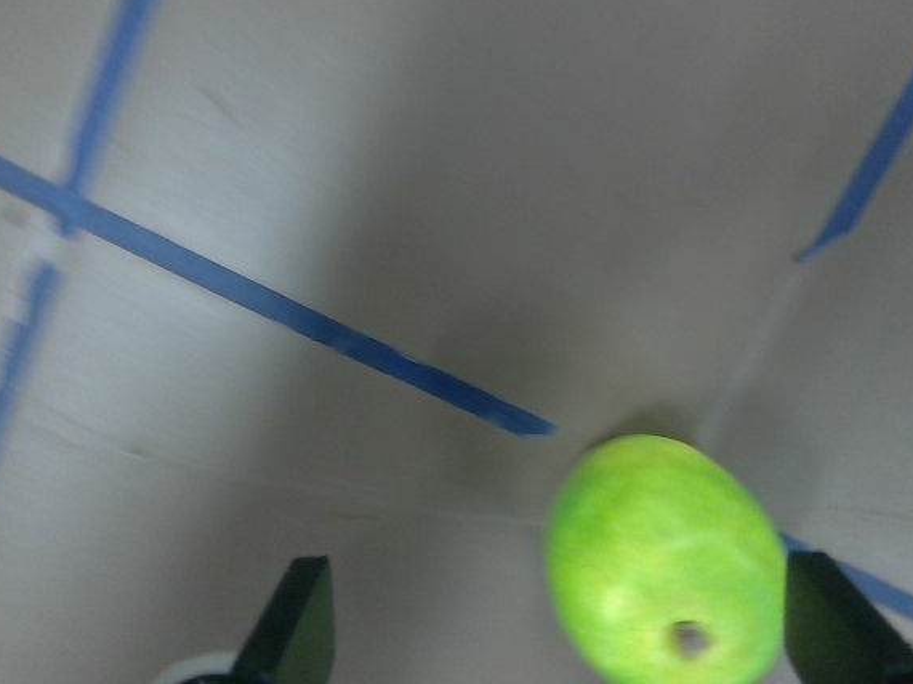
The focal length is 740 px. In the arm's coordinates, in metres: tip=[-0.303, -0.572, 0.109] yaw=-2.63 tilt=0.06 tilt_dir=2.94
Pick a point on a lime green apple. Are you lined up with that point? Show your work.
Lime green apple: pixel (663, 559)
Going straight down, the gripper lands at: (518, 409)
Gap right in the image ~ 0.040 m
Gap up in the image ~ -0.031 m
Image right, in the arm's axes = (cos(yaw), sin(yaw)) = (cos(-2.63), sin(-2.63)) = (-0.872, -0.490)
Image up, in the arm's axes = (-sin(yaw), cos(yaw)) = (0.490, -0.872)
Move = gap right * image right + gap up * image up = 0.040 * (-0.872, -0.490) + (-0.031) * (0.490, -0.872) = (-0.050, 0.007) m
New position = tip + move = (-0.303, -0.572) + (-0.050, 0.007) = (-0.353, -0.565) m
Distance to move = sqrt((-0.050)**2 + 0.007**2) = 0.050 m
Lined up (within 0.02 m)? 0.050 >= 0.02, so no
